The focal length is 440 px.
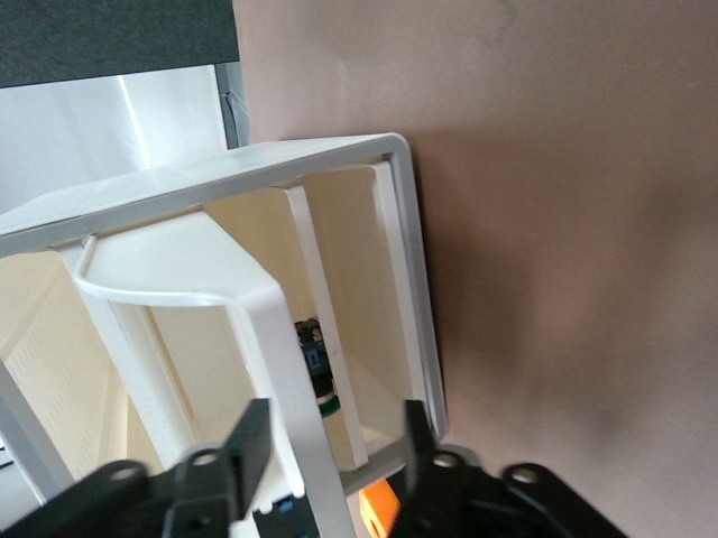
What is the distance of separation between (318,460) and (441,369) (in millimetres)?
250

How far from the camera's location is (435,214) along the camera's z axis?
0.316m

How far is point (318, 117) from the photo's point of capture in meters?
0.454

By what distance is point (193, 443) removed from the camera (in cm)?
34.0

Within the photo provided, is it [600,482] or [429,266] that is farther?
[429,266]

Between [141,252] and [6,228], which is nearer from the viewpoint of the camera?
[141,252]

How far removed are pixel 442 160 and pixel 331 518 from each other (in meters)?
0.221

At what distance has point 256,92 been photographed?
622 millimetres

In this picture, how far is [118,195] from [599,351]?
0.306 m

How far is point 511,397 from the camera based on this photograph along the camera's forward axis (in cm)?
29.9

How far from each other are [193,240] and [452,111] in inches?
6.81

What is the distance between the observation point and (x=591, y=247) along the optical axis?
0.208 m

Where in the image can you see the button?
(316, 371)

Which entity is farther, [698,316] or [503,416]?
[503,416]

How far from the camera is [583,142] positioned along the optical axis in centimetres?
19.6

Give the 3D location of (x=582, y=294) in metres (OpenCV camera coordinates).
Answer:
(0.112, 0.010, 0.221)

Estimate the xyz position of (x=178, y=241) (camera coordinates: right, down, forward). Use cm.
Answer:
(-8.4, -1.5, 19.9)

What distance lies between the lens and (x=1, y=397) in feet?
0.828
